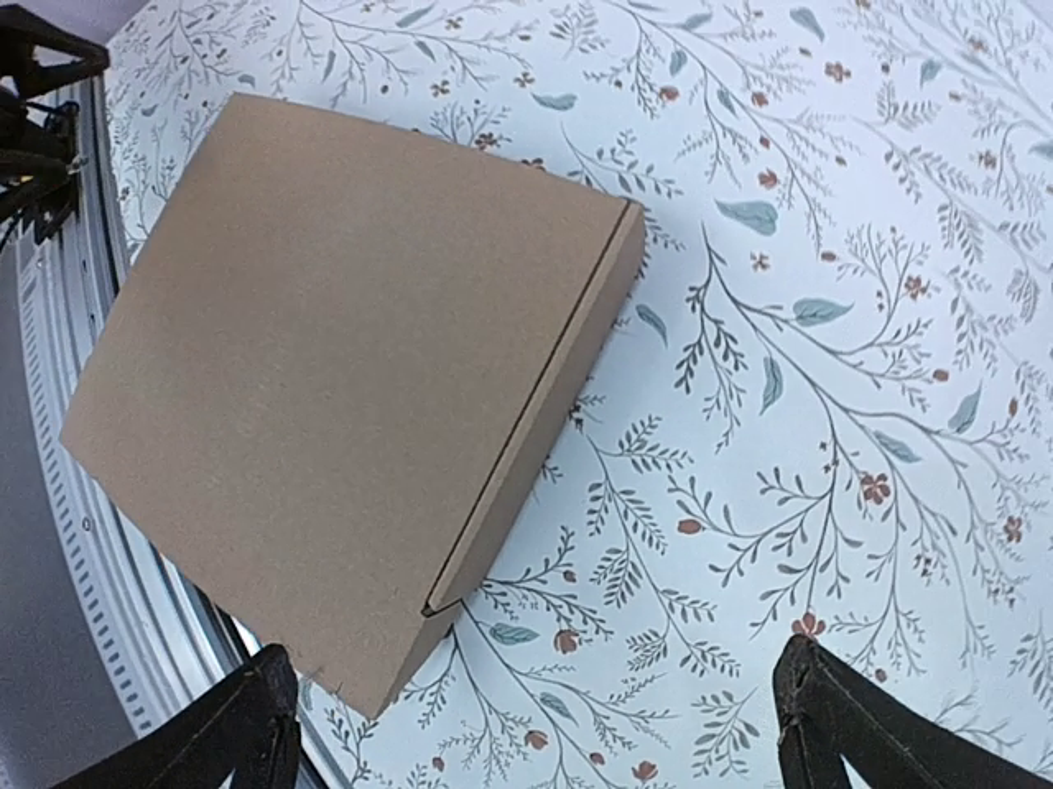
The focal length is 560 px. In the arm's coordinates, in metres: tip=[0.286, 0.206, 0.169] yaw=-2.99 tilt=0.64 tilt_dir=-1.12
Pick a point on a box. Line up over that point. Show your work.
Box: at (364, 313)
Going straight down, the gripper lands at: (611, 561)
Error right in the image ≈ -0.093 m
Error up in the image ≈ 0.109 m
Image right, in the arm's axes = (cos(yaw), sin(yaw)) = (cos(-2.99), sin(-2.99)) = (-0.989, -0.151)
Image up, in the arm's axes = (-sin(yaw), cos(yaw)) = (0.151, -0.989)
Move = error right · image right + error up · image up = -0.093 · (-0.989, -0.151) + 0.109 · (0.151, -0.989) = (0.108, -0.094) m
New position = tip + move = (0.286, 0.206) + (0.108, -0.094) = (0.394, 0.112) m
Distance to move = √(0.108² + (-0.094)²) = 0.143 m
Lined up to begin with (within 0.02 m)? 0.143 ≥ 0.02, so no
